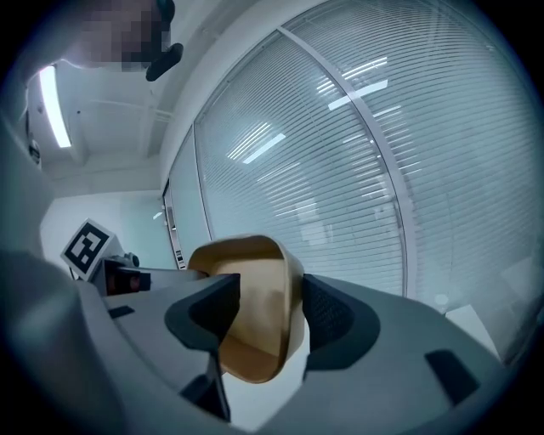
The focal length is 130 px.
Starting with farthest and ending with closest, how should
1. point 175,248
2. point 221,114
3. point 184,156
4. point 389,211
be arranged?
1. point 175,248
2. point 184,156
3. point 221,114
4. point 389,211

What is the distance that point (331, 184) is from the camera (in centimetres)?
41.8

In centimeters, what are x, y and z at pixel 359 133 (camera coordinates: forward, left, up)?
(33.0, -28.6, 26.6)

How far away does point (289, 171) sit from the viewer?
50.4 centimetres

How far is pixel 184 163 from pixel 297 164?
131.3cm

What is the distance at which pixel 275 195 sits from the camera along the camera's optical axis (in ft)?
1.83

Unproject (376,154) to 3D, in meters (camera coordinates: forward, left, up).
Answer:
(0.314, -0.323, 0.190)

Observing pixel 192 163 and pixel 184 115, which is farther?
pixel 184 115

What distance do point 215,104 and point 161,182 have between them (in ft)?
7.21

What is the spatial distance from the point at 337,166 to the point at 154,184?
3316 millimetres

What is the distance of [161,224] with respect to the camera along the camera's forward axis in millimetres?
2134

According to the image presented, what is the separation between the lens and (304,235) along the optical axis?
49.9 cm

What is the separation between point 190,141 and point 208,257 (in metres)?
1.40

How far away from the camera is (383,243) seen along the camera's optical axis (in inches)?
13.05

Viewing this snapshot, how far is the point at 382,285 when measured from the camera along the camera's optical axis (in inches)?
13.07

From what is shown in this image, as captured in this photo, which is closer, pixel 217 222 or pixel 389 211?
pixel 389 211

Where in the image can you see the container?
(251, 348)

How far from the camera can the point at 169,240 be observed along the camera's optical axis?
2196 millimetres
